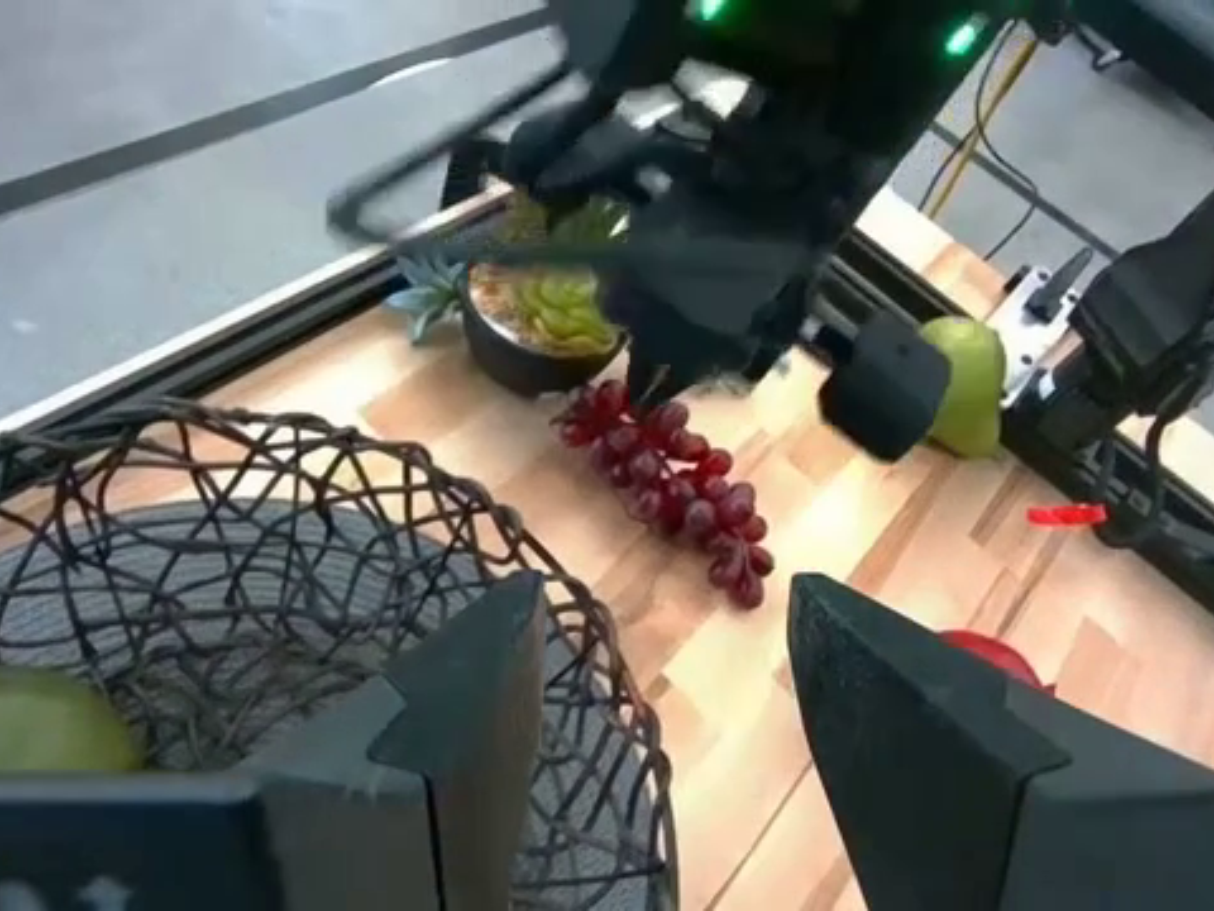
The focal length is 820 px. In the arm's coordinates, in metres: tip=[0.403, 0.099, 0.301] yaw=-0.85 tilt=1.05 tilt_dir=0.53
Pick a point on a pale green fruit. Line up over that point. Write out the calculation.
Pale green fruit: at (3, 725)
Where the gripper would land: below the picture
Offset right in the picture ≈ -0.146 m
Offset up in the picture ≈ 0.046 m
Picture right, in the arm's axes = (cos(yaw), sin(yaw)) = (cos(-0.85), sin(-0.85)) = (0.660, -0.751)
Picture up, in the arm's axes = (-sin(yaw), cos(yaw)) = (0.751, 0.660)
Move = offset right * picture right + offset up * picture up = -0.146 * (0.660, -0.751) + 0.046 * (0.751, 0.660) = (-0.062, 0.140) m
Target = tip + move = (0.403, 0.099) + (-0.062, 0.140) = (0.341, 0.239) m
Distance to move = sqrt((-0.062)^2 + 0.140^2) = 0.153 m
Lined up before moving (within 0.02 m)? 0.153 >= 0.02, so no
